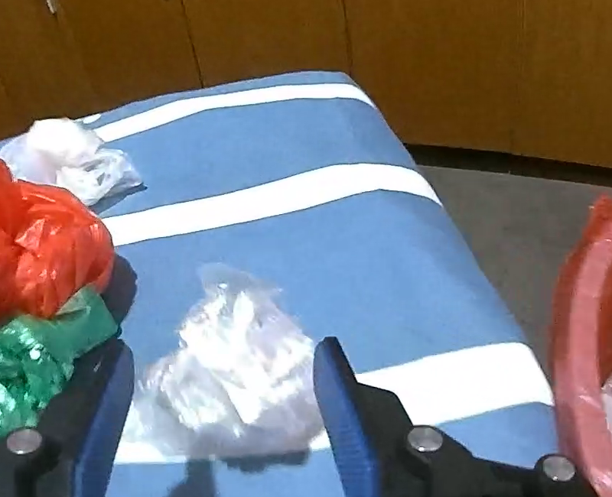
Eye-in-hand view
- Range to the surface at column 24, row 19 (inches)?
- ~42.4 in.
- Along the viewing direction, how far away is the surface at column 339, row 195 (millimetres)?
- ~258 mm.
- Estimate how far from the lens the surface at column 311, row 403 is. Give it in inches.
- ~5.6 in.
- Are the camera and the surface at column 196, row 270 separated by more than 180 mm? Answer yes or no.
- Yes.
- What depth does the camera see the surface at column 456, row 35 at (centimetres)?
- ~88.6 cm.
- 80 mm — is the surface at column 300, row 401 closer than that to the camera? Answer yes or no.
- No.
